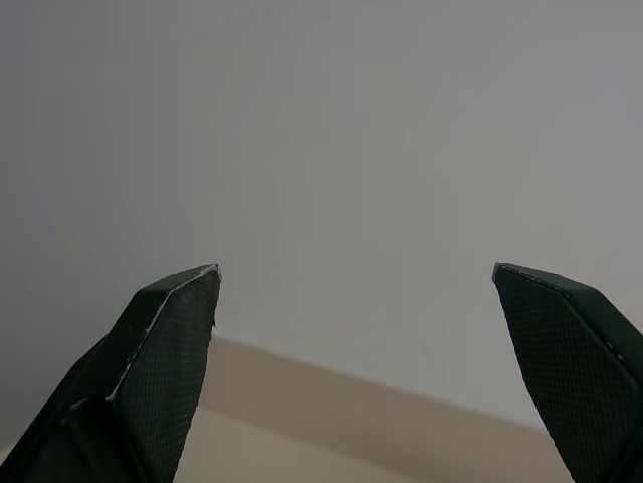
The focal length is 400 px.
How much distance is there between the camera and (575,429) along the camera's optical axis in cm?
7.0

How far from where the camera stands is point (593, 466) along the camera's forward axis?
6.6cm

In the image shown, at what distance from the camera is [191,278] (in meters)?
0.085

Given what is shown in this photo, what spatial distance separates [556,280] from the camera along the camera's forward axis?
0.267ft

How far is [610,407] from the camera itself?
0.062m

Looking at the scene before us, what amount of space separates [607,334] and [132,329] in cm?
7.8

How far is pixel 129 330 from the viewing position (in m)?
0.065

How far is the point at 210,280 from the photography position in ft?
0.315

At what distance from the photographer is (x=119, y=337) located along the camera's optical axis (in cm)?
6.4

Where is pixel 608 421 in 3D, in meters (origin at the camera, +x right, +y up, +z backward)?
(0.046, -0.028, -0.062)

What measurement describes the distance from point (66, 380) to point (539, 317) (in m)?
0.087

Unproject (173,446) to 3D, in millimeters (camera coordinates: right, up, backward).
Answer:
(-27, -37, -72)

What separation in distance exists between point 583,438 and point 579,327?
0.063 ft

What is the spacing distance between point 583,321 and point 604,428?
1.7 cm

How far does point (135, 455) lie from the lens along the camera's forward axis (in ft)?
0.197

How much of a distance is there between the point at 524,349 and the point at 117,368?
0.082 meters

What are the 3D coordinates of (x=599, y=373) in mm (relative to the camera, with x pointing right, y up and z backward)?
(45, -21, -64)
